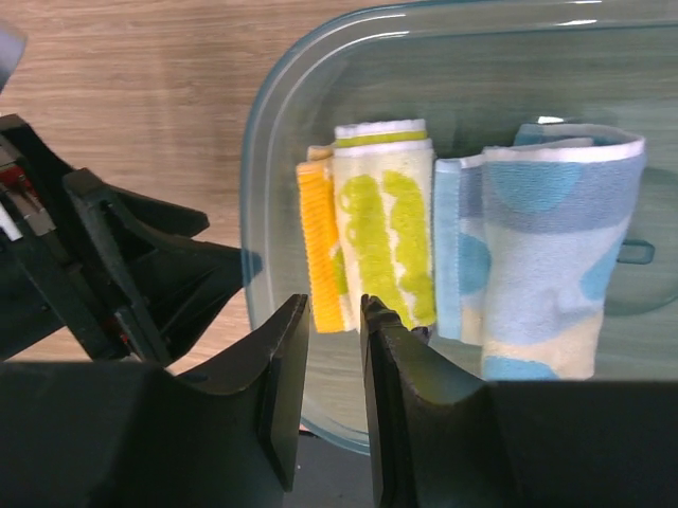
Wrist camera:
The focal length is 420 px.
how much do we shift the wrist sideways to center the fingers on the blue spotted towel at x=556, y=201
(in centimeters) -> right 10.3 cm
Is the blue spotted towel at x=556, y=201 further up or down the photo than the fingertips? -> up
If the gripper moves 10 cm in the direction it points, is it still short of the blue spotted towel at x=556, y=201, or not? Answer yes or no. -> no
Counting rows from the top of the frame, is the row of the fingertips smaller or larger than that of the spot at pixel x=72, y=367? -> smaller
